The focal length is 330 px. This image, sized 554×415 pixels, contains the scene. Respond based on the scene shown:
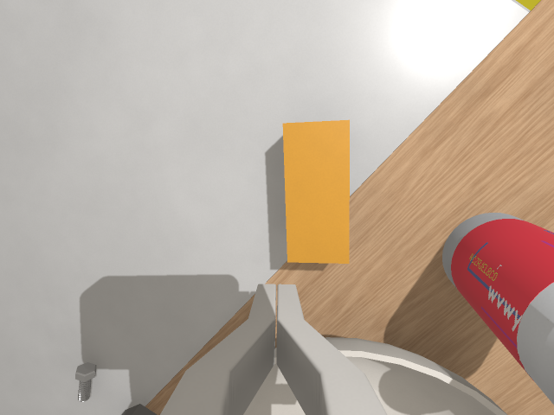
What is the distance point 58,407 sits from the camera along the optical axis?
0.864ft

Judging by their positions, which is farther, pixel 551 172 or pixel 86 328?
pixel 86 328

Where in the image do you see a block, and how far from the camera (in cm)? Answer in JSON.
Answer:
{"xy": [317, 191], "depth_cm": 16.0}

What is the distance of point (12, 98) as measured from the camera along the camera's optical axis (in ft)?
0.712

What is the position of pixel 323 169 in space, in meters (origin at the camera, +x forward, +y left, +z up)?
(0.157, -0.022, 0.018)

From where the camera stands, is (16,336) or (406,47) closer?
(406,47)

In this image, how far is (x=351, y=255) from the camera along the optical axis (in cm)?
20.0

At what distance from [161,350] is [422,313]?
17.7 cm

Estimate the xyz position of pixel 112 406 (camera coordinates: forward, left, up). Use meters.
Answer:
(0.254, 0.125, -0.152)

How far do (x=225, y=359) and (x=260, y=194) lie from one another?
0.117m

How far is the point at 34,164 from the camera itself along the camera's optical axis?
0.224 m

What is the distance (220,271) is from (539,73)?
0.206 m

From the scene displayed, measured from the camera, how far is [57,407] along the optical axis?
263 mm

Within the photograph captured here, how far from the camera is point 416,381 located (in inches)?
7.68

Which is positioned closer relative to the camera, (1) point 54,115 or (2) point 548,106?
(2) point 548,106

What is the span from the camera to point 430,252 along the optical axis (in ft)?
0.629

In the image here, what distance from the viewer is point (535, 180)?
176 mm

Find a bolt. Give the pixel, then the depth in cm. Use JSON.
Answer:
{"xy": [86, 379], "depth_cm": 23.8}

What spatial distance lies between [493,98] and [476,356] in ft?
0.485
